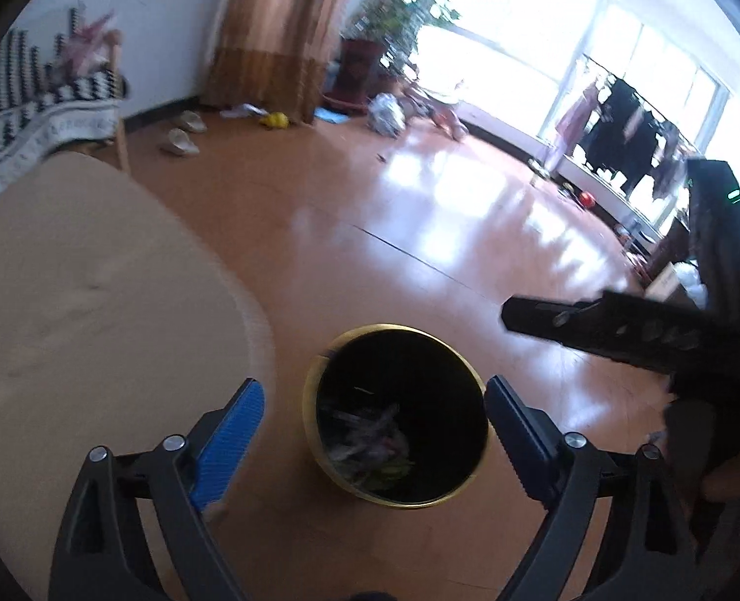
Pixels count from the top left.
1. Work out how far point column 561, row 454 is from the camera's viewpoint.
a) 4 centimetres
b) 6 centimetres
b) 6 centimetres
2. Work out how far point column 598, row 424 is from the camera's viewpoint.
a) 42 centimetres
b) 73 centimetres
b) 73 centimetres
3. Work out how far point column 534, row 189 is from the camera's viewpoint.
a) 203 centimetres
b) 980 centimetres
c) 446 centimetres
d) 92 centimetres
a) 203 centimetres
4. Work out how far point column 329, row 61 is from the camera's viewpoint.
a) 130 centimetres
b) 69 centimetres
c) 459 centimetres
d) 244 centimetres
a) 130 centimetres
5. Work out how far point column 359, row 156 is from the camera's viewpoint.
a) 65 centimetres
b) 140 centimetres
b) 140 centimetres
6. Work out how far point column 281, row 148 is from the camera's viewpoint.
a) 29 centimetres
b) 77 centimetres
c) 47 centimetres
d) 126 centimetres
d) 126 centimetres
